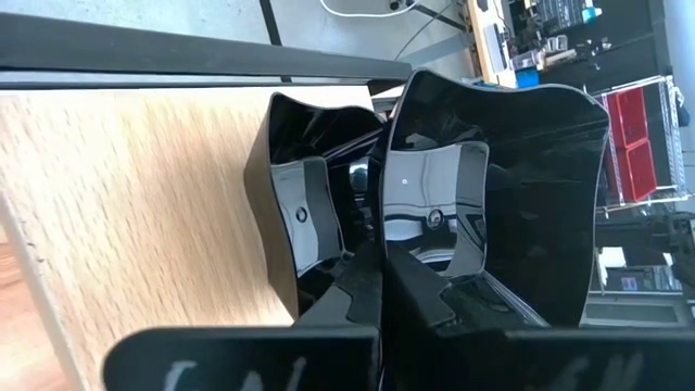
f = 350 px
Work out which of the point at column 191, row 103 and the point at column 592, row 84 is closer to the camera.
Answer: point at column 191, row 103
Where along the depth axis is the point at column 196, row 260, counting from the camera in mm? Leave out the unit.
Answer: 125
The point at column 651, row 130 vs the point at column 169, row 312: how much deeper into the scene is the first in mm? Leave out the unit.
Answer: 3421
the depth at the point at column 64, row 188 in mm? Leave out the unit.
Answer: 98
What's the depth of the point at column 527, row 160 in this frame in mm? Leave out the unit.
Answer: 140
